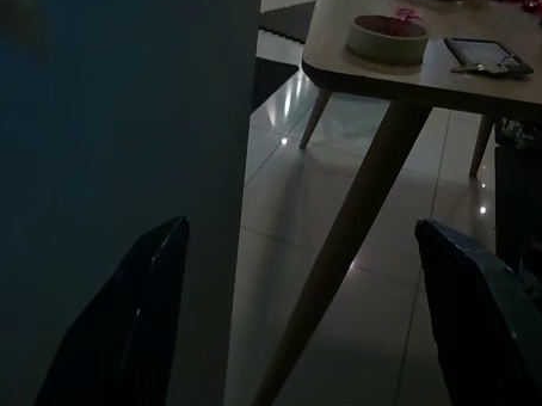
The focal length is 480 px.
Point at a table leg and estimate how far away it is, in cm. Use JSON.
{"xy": [402, 123], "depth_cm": 55.0}
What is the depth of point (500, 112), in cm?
47.1
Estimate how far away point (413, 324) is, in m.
1.063
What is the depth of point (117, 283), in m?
0.083
